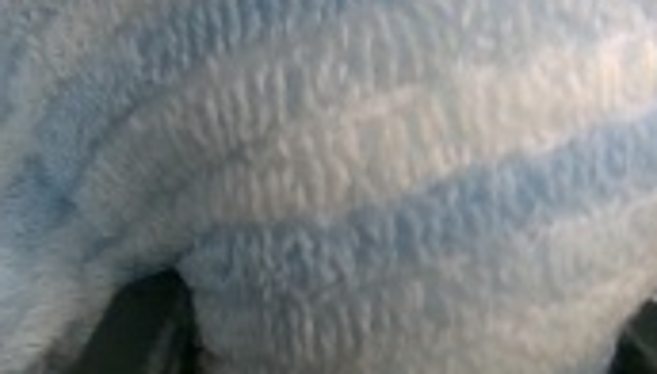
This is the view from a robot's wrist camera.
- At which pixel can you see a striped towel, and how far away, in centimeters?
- (257, 112), 7 cm
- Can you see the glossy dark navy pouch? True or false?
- False.
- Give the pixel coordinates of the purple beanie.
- Purple beanie not visible.
